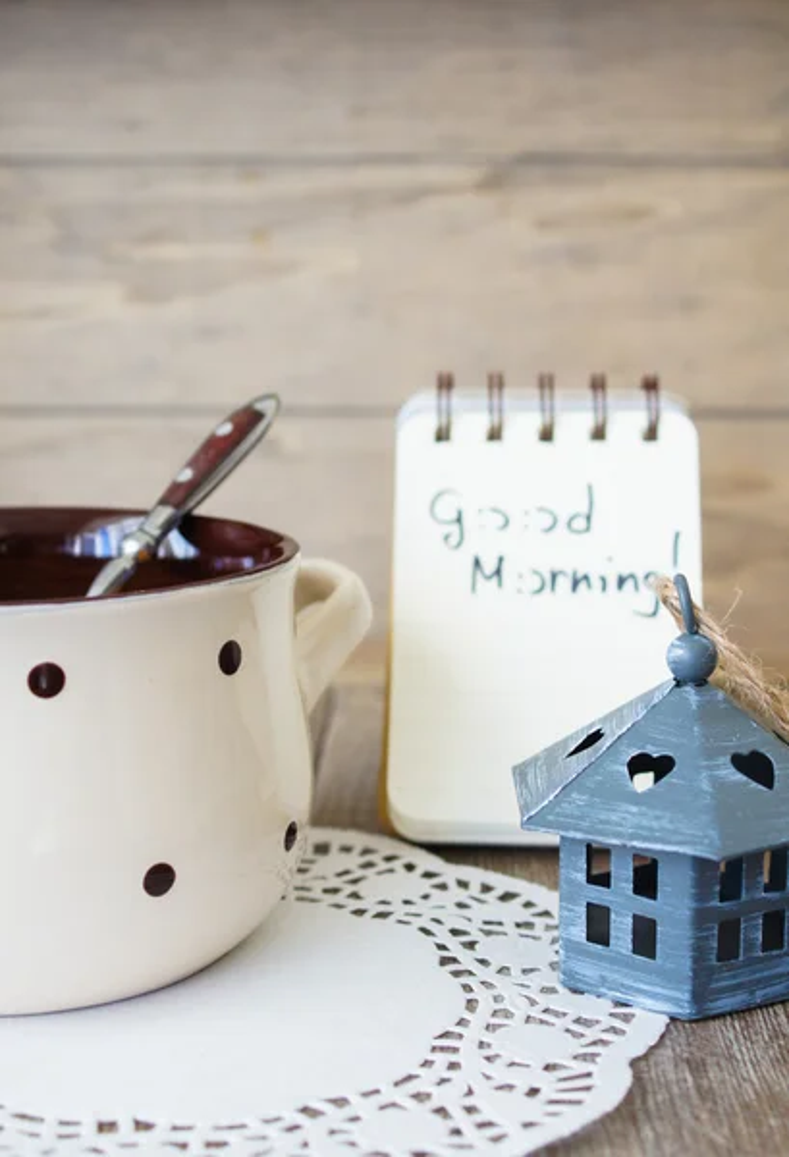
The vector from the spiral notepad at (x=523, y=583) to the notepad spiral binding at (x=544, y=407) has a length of 0.045 meters.
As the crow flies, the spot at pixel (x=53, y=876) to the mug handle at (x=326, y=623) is 0.098 meters.
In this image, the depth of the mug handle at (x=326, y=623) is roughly 0.469 meters.
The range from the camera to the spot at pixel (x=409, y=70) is 0.640 meters.
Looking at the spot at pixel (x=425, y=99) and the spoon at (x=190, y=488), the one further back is the spot at pixel (x=425, y=99).
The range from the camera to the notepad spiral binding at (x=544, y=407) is 0.519 meters.
